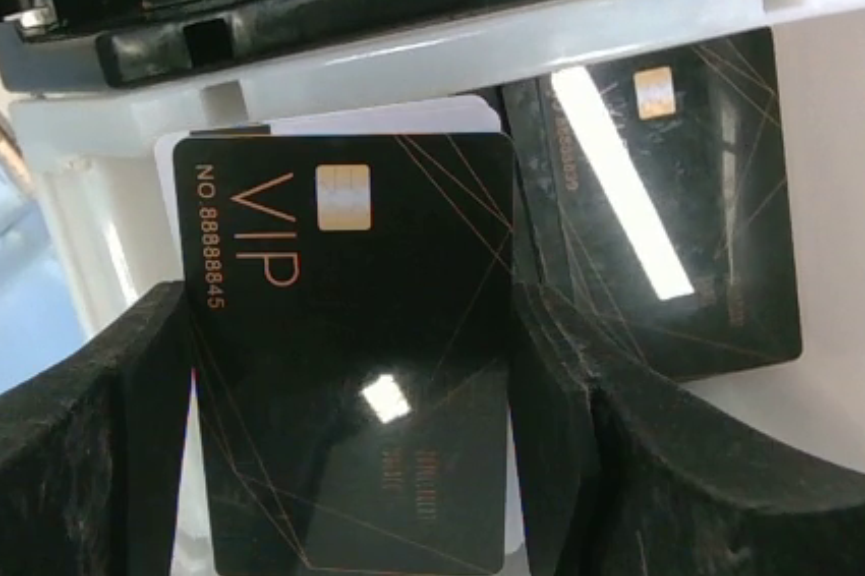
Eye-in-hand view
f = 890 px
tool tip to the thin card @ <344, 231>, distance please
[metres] Looks like 0.014 m.
